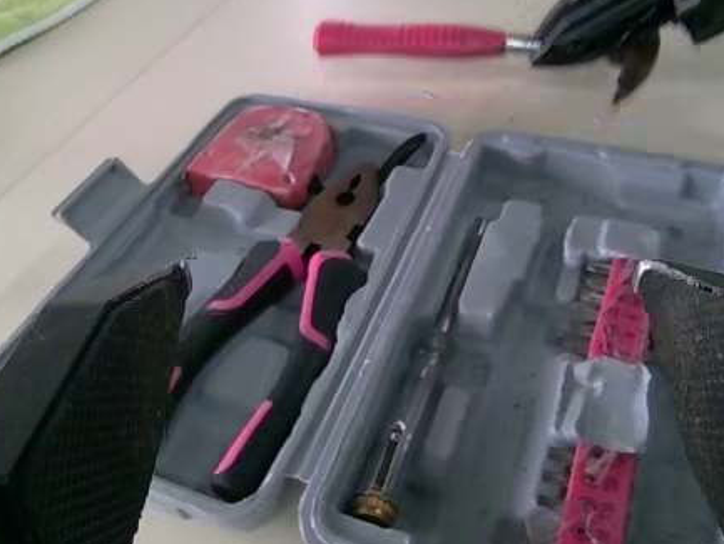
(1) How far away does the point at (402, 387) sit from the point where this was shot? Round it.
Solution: 22 centimetres
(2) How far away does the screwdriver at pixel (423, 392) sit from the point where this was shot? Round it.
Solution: 22 centimetres
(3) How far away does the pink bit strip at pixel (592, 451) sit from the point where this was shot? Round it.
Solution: 19 centimetres
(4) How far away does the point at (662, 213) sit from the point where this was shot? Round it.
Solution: 27 centimetres
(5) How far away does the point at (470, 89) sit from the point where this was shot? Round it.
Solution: 35 centimetres
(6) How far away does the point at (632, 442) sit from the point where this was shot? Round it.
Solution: 19 centimetres
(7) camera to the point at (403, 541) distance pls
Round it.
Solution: 18 centimetres
